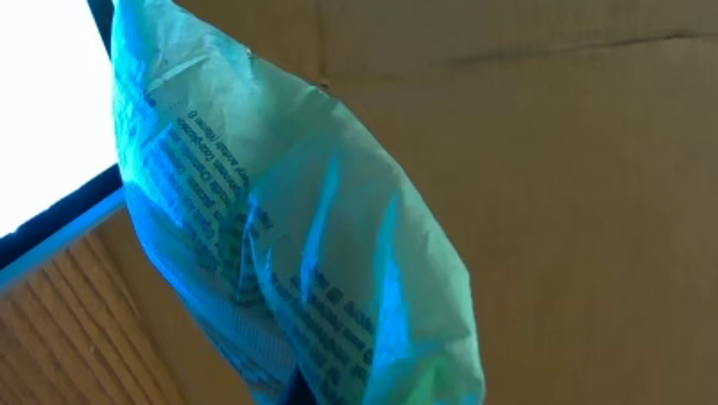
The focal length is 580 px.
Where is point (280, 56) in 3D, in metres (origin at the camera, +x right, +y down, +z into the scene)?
(-0.030, -0.057, 0.222)

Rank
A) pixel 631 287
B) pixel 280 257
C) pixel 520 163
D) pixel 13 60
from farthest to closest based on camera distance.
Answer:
pixel 631 287 > pixel 520 163 > pixel 13 60 > pixel 280 257

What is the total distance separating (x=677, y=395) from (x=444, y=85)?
19.4 centimetres

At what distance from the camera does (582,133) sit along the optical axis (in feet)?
0.71

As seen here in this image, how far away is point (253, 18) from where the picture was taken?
215mm

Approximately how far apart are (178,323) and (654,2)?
0.842ft

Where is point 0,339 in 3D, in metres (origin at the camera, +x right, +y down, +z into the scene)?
(-0.132, 0.050, 0.218)

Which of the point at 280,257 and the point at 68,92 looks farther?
the point at 68,92

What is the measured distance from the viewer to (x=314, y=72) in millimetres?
224

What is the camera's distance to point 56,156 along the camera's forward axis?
14.1 cm

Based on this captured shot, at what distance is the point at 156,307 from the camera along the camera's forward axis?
0.972 feet

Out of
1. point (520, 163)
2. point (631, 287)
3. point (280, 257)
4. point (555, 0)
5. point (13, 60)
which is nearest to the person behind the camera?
point (280, 257)

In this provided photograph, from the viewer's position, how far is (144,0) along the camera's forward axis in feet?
0.31

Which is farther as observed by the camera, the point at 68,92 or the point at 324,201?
the point at 68,92

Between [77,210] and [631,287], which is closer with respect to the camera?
[77,210]

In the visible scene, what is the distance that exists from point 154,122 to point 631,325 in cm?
24.5

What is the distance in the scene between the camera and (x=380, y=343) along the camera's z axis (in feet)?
0.24

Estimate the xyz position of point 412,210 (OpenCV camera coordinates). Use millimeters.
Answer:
(7, 1, 78)

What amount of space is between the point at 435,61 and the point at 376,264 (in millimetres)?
152

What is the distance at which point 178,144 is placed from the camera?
8.4cm

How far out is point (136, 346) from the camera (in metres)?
0.29

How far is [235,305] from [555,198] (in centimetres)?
18.1
